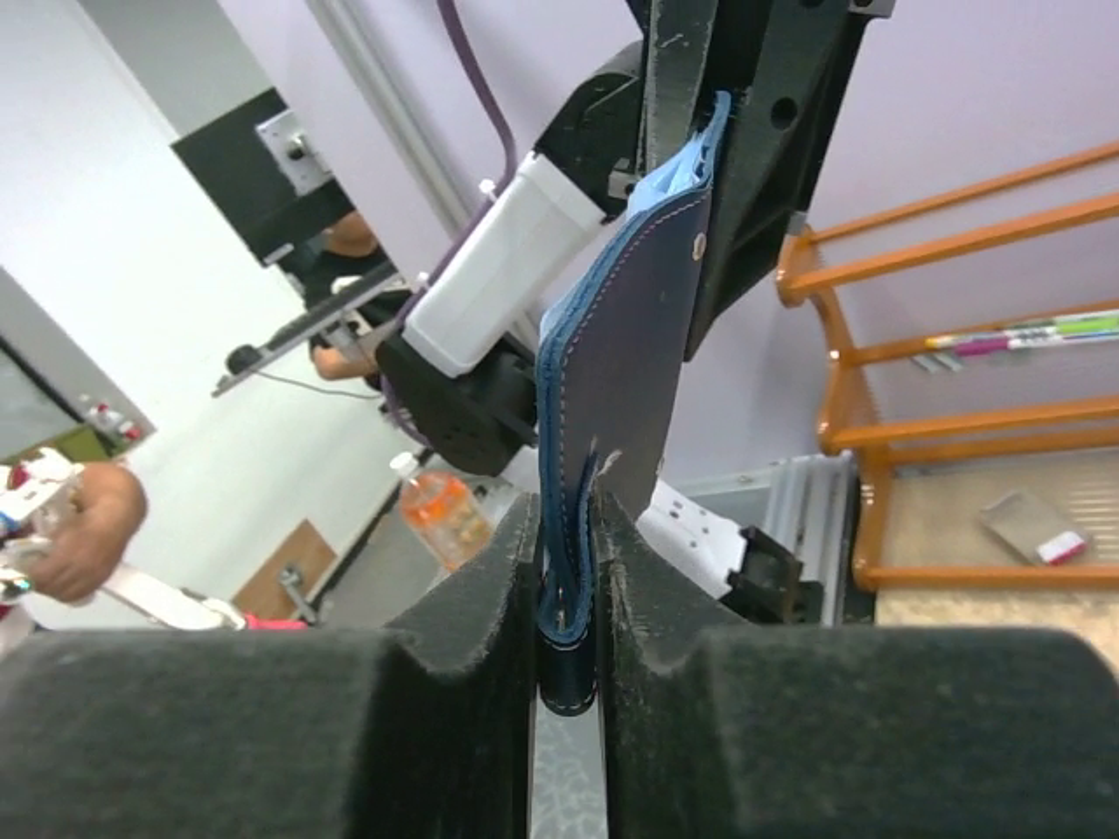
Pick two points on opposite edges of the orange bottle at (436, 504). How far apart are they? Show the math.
Physical size ≈ 9.0 cm
Edges: (410, 527), (462, 483)
Apparent size = sqrt((462 - 410)^2 + (527 - 483)^2) = 68 px
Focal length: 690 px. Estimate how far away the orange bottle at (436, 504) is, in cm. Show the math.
Distance from the camera = focal length * physical size / apparent size = 690 * 9.0 / 68 = 91.3 cm
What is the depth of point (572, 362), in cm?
12.5
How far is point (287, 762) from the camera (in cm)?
3.1
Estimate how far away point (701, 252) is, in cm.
21.0
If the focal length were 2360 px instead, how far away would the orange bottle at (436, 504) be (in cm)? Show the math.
Distance from the camera = focal length * physical size / apparent size = 2360 * 9.0 / 68 = 312.4 cm
